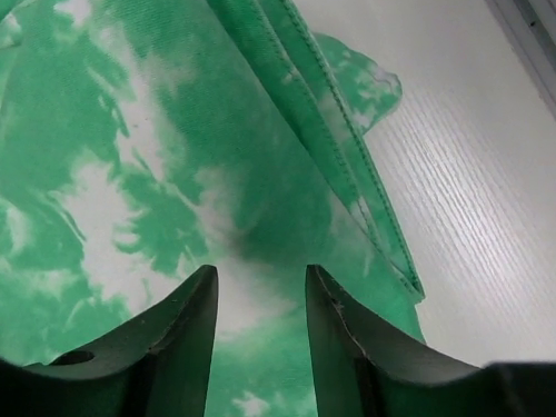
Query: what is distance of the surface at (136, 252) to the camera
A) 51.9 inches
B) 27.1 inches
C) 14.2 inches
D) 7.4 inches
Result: D
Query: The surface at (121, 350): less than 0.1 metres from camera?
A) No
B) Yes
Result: B
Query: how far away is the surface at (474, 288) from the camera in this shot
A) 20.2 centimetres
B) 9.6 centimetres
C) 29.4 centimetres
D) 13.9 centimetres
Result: C
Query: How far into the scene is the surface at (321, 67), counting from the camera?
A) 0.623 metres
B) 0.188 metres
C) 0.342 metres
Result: B
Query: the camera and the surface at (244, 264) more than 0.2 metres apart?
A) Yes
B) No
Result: B
